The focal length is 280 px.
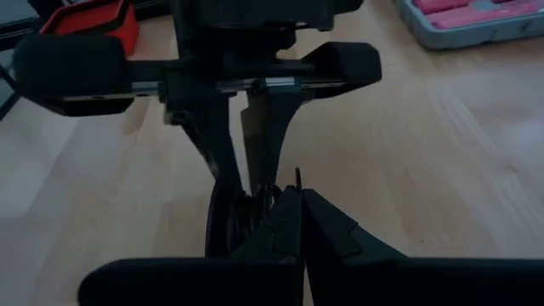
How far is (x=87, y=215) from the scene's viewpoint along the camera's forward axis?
226 mm

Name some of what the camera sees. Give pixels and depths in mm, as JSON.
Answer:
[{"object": "reel", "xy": [224, 235], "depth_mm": 145}]

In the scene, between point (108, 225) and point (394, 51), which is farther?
point (394, 51)

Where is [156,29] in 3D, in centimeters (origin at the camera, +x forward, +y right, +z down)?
(43.4, -18.5, -19.6)

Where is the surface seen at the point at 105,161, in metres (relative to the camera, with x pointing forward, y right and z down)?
(0.263, -0.160, 0.007)

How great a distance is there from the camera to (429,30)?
26.9 cm

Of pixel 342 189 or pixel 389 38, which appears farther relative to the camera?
pixel 389 38

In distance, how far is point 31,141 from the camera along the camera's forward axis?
0.303m

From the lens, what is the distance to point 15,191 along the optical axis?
0.257 meters

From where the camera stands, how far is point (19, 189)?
0.259m

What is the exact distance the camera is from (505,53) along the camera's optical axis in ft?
0.869

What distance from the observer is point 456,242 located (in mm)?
166

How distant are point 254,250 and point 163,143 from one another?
230 millimetres

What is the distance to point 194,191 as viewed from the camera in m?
0.223

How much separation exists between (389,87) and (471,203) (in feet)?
0.415

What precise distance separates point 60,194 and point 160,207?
0.105 m

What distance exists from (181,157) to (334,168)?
0.134 metres

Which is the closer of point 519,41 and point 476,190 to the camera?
point 476,190
